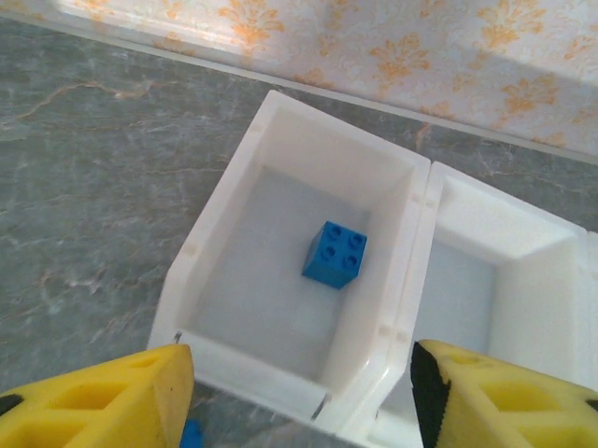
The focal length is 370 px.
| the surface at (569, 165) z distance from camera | 396 mm |
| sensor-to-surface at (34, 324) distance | 231 mm |
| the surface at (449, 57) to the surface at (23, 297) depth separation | 107 mm |
